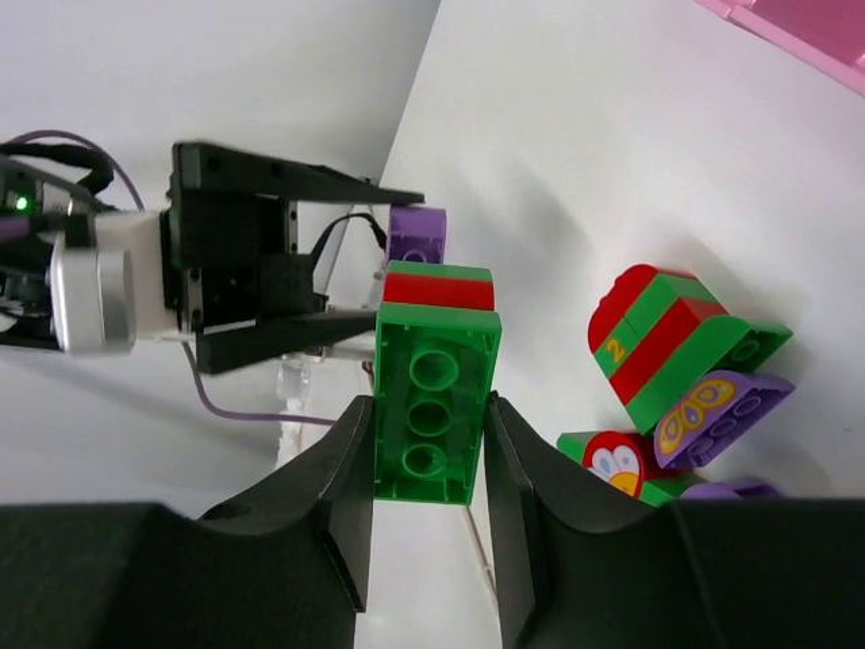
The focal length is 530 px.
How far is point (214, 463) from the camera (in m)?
1.34
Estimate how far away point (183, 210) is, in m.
0.25
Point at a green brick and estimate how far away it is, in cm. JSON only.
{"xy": [437, 352], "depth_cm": 13.2}
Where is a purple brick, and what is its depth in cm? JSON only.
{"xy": [727, 402], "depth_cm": 22.8}
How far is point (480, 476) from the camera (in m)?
0.46
